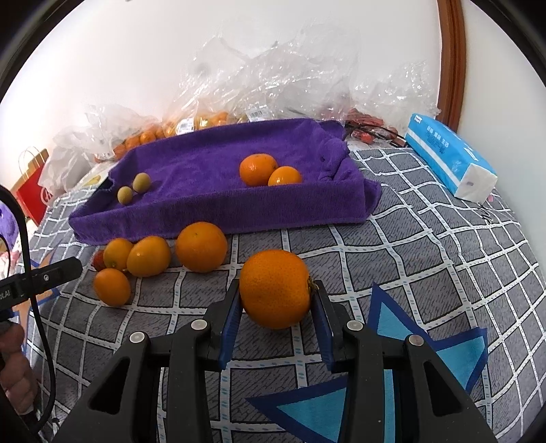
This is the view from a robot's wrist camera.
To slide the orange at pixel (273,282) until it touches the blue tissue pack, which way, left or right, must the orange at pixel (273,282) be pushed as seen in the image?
Right
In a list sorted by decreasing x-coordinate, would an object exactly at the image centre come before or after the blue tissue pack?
After
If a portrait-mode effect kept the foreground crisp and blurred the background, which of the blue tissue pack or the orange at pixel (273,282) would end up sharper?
The orange
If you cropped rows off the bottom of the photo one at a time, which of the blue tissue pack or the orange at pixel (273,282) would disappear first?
The orange
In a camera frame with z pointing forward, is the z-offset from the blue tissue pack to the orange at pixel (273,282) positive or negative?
Negative
